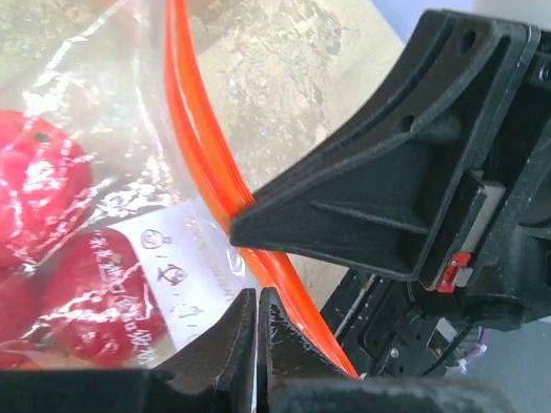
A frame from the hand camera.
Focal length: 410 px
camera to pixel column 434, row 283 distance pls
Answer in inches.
I'd estimate 6.4 in.
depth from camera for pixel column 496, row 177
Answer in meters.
Estimated at 0.151 m.
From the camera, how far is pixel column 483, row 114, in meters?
About 0.138 m from the camera.
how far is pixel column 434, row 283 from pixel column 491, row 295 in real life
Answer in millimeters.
The distance is about 186 mm.
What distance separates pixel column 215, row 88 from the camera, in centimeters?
Depth: 38.5 cm.
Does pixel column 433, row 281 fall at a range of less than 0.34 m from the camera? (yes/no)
Yes.
